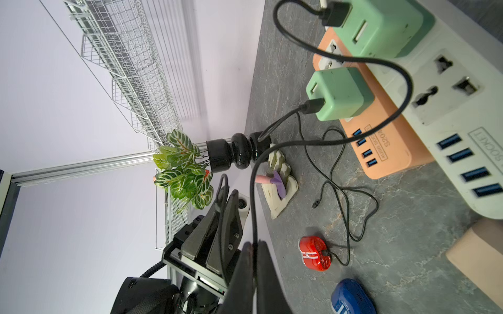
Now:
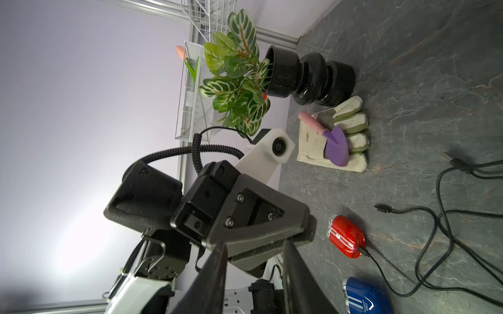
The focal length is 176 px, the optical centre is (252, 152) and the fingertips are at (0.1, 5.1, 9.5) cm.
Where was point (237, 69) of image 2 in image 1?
[180, 161]
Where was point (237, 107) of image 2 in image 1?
[187, 186]
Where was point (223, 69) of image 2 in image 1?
[170, 164]
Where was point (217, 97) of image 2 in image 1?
[171, 185]
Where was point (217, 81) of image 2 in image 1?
[165, 172]
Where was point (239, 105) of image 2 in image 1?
[189, 184]
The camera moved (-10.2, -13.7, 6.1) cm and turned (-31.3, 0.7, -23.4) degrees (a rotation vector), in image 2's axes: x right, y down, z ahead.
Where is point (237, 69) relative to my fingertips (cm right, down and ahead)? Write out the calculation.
In image 1: (180, 161)
Lens distortion: small
Without the rotation = (180, 161) rotated by (31.3, -0.7, 23.4) degrees = (189, 21)
Shift in x = 189 - 237 = -48 px
Pixels from centre = 189 - 252 = -63 px
Depth = (focal length × move right - pixels from centre × move ahead) / shift = (176 × (-10.2) - (-63) × 6.1) / (-48) = (-1795.2 - (-384.3)) / (-48) = -1410.9 / (-48) = 29.4 cm
Right of the camera ≈ -2.5 cm
Down from the camera ≈ -13.0 cm
Offset = (right, down, depth) - fingertips = (-2.5, -13.0, 29.4) - (0.1, 5.1, 9.5) = (-2.6, -18.1, 19.9) cm
Between the fingers? no
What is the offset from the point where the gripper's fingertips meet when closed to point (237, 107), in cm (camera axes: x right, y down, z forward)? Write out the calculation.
In image 1: (187, 186)
Lens distortion: small, but non-square pixels can throw off triangulation
Estimated depth ≈ 31.7 cm
Right of the camera ≈ -2.7 cm
Down from the camera ≈ -7.6 cm
Offset = (right, down, depth) - fingertips = (-2.7, -7.6, 31.7) - (0.1, 5.1, 9.5) = (-2.8, -12.7, 22.2) cm
Between the fingers? no
